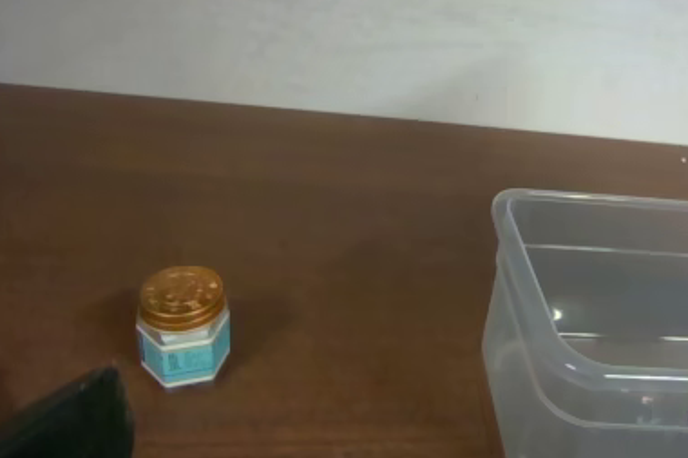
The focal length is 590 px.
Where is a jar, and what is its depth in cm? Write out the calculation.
Pixel: (183, 312)
Edges: (182, 267), (182, 384)
Size in the image = 384 - 267 = 117 px
Real size ≈ 5.8 cm
Depth = focal length * real size / size in the image = 590 * 5.8 / 117 = 29.2 cm
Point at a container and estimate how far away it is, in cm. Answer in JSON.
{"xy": [649, 286], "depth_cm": 34.9}
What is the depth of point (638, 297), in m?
0.353
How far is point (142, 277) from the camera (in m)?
0.363
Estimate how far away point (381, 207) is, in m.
0.473
